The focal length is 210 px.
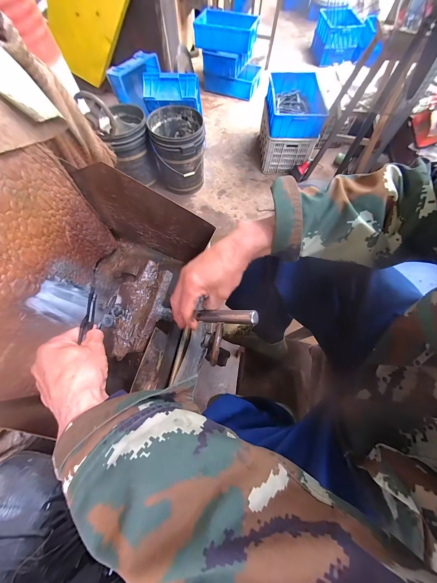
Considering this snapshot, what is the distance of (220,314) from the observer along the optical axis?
0.997ft

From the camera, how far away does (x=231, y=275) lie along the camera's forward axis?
27.6cm

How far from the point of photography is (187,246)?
501 mm

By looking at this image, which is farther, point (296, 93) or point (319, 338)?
point (296, 93)

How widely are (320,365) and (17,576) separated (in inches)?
25.66

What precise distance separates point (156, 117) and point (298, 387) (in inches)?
74.34

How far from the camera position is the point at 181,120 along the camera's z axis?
5.011 ft

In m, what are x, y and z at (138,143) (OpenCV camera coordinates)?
(-0.545, -1.012, 1.425)

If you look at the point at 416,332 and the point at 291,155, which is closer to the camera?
the point at 416,332

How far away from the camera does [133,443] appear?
0.168 metres

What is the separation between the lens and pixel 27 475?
1.272ft

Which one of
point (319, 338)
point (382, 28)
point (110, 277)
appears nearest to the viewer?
point (319, 338)

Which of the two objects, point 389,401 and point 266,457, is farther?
point 389,401

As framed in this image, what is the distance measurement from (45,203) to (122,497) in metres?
0.458

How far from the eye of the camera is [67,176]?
406mm

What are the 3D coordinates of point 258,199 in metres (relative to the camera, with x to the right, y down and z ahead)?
(0.324, -0.752, 1.704)

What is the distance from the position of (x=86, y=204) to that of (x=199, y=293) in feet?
1.243

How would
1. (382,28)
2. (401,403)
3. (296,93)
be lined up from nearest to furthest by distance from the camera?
1. (401,403)
2. (382,28)
3. (296,93)

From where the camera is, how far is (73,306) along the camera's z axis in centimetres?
41.9

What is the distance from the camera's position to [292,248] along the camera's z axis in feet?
0.877

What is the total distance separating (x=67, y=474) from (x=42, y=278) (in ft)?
1.065

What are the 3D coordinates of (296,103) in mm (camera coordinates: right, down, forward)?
(628, -1511, 1679)

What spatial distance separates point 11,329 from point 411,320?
55.0cm
